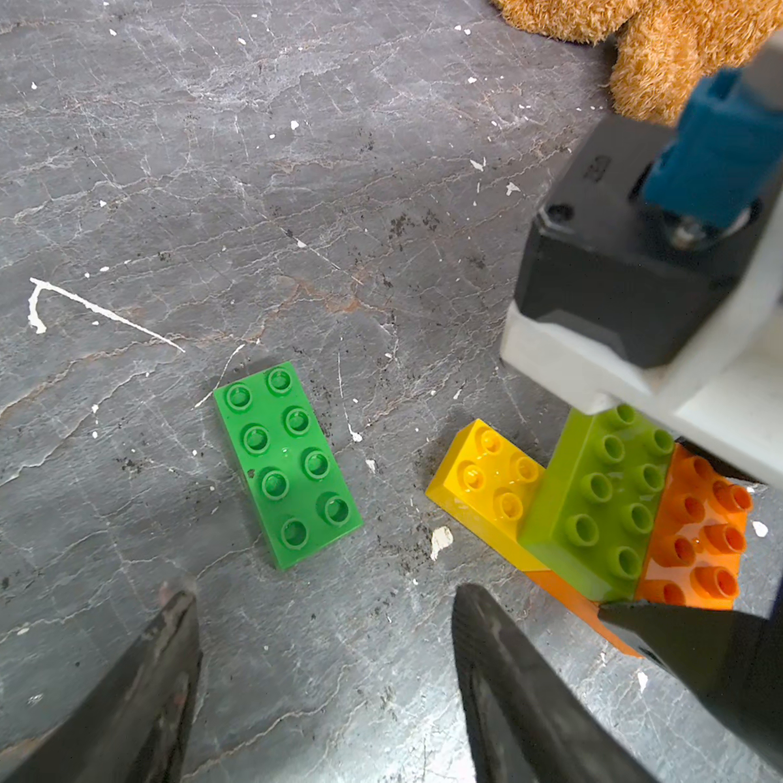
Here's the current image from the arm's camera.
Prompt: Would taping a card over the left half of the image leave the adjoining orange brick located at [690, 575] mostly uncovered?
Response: Yes.

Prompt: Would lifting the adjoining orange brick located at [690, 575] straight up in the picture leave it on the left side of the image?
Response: No.

